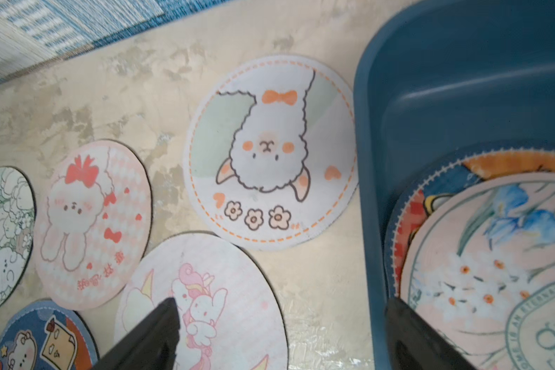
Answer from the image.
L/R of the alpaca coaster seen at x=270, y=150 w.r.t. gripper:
left
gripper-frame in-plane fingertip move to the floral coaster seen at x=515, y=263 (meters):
0.147 to the right, 0.023 down
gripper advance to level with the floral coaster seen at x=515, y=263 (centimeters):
5.1
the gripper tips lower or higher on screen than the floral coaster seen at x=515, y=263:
lower
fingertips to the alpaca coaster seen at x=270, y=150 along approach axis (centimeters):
15.1
